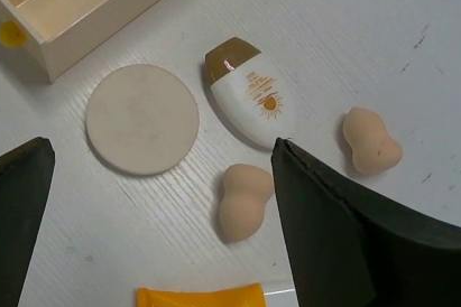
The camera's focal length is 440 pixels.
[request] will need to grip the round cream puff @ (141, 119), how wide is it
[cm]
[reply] 8.7 cm
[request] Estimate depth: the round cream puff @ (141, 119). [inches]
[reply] 13.4 in
